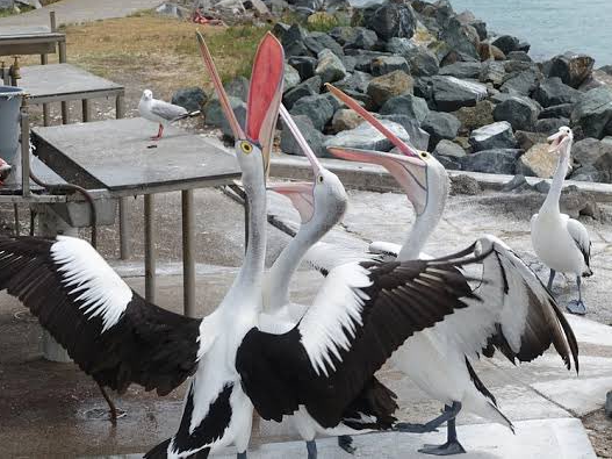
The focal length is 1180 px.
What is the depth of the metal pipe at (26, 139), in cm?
442.6
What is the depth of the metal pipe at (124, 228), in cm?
693.8
